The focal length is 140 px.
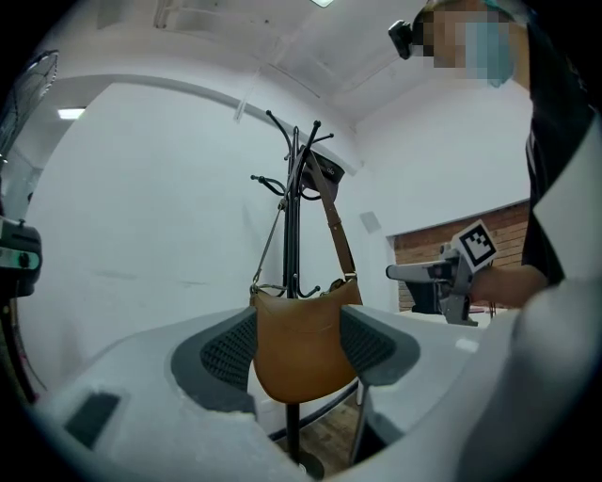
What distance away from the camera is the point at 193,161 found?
0.525 meters

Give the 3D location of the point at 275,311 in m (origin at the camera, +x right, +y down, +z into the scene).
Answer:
(-0.048, 0.130, 0.239)

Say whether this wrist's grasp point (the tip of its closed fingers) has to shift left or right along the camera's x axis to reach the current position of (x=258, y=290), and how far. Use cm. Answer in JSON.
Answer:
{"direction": "left", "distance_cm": 8.9}

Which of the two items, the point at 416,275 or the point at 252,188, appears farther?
the point at 252,188

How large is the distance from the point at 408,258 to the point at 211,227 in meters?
1.596

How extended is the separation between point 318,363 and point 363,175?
1.773 metres

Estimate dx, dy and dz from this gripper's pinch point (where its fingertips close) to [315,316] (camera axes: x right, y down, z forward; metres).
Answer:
(0.020, 0.102, 0.154)

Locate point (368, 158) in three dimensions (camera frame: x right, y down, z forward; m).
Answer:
(0.831, -1.014, 1.541)

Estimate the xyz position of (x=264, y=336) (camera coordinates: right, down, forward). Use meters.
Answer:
(-0.063, 0.166, 0.211)

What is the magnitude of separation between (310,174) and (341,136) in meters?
1.523

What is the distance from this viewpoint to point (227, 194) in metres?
0.613

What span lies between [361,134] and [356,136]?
7.6 cm

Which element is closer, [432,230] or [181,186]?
[181,186]

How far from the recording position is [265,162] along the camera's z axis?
78.2cm

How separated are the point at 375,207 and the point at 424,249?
64.6 cm

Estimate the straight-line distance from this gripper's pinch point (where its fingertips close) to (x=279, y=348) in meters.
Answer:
0.177

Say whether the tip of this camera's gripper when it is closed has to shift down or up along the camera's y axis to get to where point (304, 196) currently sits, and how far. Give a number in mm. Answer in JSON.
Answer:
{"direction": "up", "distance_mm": 205}

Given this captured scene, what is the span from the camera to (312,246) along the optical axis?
2.910ft

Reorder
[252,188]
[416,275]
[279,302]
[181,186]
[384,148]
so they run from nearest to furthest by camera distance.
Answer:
[416,275]
[279,302]
[181,186]
[252,188]
[384,148]

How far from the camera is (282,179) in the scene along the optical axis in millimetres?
838

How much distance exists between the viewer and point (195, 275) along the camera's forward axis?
46.9 cm

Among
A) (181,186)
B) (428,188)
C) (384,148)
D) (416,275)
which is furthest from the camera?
(384,148)

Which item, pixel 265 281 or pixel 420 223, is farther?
pixel 420 223

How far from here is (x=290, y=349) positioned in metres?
0.216

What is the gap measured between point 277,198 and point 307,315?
26.45 inches

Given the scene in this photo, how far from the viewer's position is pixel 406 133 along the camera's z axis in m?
1.182

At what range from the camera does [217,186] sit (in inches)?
23.17
